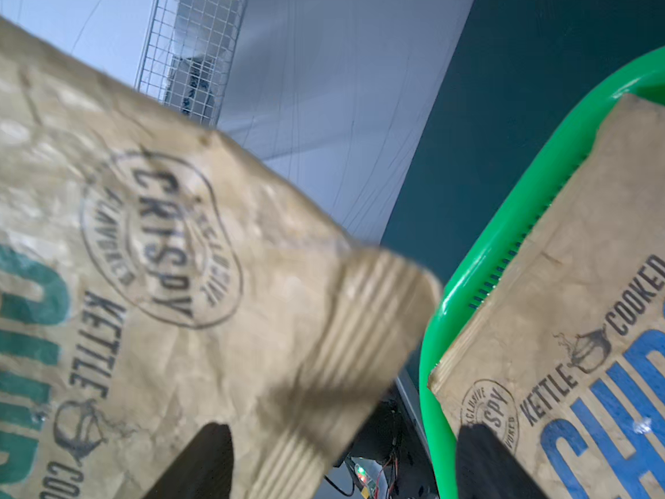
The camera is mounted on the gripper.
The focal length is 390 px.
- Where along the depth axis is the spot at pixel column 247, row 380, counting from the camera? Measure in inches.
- Approximately 4.3 inches.
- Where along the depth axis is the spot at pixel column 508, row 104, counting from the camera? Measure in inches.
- Approximately 17.5 inches.
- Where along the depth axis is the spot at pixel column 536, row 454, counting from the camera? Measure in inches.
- Approximately 8.2 inches.
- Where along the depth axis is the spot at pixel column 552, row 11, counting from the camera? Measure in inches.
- Approximately 16.4 inches.
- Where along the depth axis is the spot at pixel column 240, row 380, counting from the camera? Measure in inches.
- Approximately 4.3 inches.
